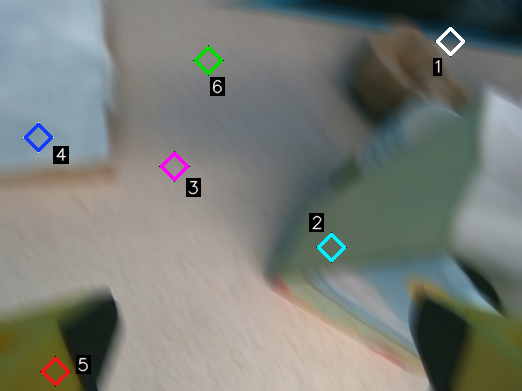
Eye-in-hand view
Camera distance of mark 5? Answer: The camera is 6.8 cm from mark 5.
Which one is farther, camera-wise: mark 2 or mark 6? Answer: Farther: mark 6
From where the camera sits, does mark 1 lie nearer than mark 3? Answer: No
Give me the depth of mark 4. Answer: Estimated at 30.0 cm.
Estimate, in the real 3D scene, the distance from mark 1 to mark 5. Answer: It comes to 79.3 cm.
